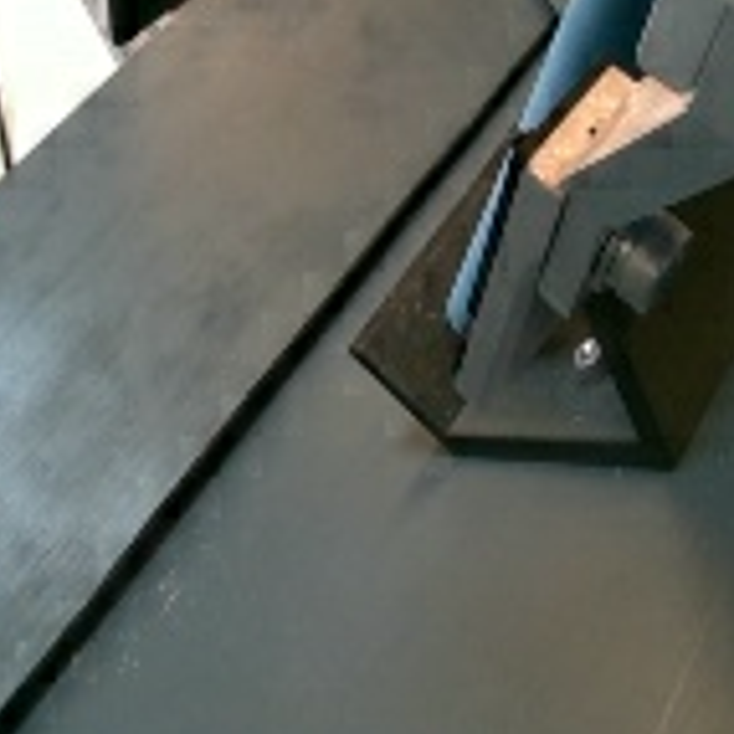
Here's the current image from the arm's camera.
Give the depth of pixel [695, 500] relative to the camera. 7.9 inches
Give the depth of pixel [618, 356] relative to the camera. 8.0 inches
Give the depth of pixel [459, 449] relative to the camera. 10.6 inches
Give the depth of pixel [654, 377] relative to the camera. 8.2 inches
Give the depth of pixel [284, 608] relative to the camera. 10.6 inches
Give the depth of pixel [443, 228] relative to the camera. 12.0 inches
